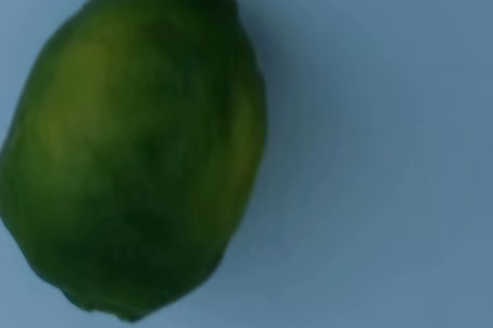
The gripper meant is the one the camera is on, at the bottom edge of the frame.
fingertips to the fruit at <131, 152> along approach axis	61 mm
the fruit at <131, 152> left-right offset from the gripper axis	14 mm to the left
